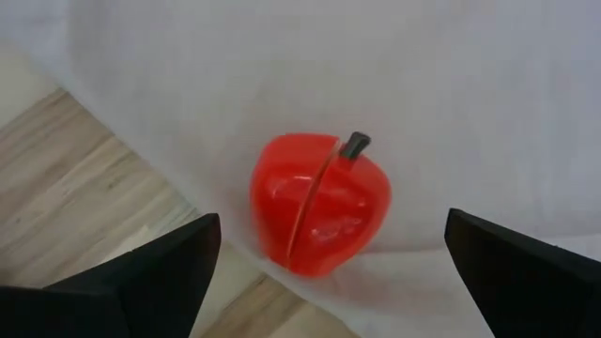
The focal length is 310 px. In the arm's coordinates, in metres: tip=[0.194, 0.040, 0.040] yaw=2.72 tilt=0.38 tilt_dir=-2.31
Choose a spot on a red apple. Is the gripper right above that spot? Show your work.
Red apple: at (319, 204)
Where the gripper would land: (326, 220)
Error right in the picture ~ -0.003 m
Error up in the picture ~ 0.006 m
Picture right, in the arm's axes = (cos(yaw), sin(yaw)) = (cos(2.72), sin(2.72)) = (-0.912, 0.409)
Picture up, in the arm's axes = (-sin(yaw), cos(yaw)) = (-0.409, -0.912)
Move = error right * picture right + error up * picture up = -0.003 * (-0.912, 0.409) + 0.006 * (-0.409, -0.912) = (0.000, -0.007) m
Goal = tip + move = (0.194, 0.040) + (0.000, -0.007) = (0.194, 0.033) m
Length of the move = sqrt(0.000**2 + (-0.007)**2) = 0.007 m
Lined up (within 0.02 m)? 0.007 < 0.02, so yes
